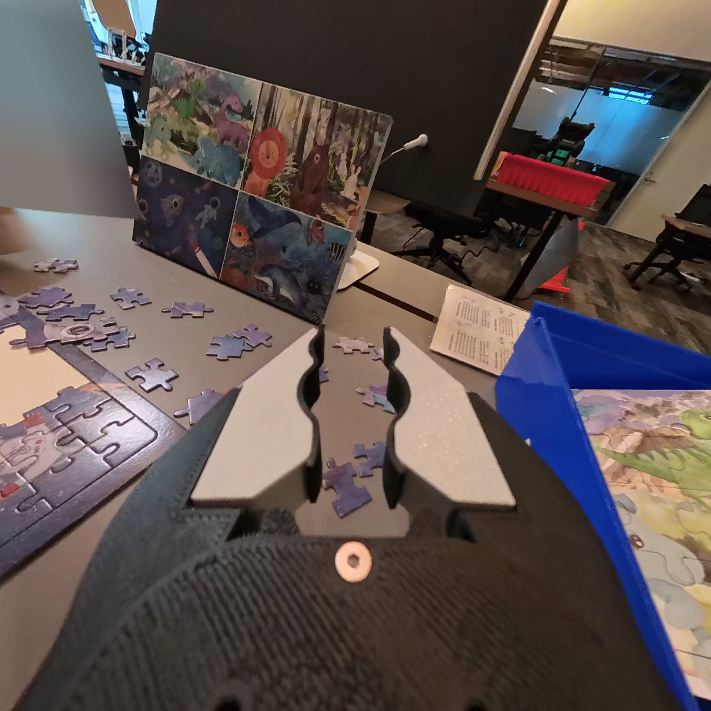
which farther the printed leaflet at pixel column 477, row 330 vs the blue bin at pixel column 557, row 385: The printed leaflet
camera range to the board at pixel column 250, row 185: 35 cm
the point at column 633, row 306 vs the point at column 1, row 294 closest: The point at column 1, row 294
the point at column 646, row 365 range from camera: 28 cm
